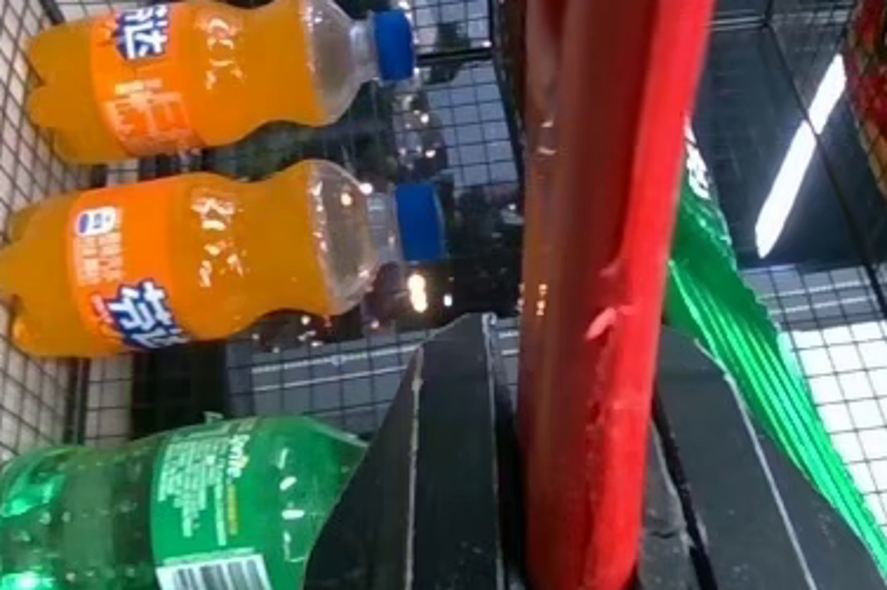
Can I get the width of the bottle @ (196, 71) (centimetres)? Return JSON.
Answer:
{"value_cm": 5.8}
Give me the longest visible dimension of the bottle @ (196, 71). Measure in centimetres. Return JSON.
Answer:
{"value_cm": 15.9}
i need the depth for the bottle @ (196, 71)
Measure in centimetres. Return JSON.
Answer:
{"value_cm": 36.9}
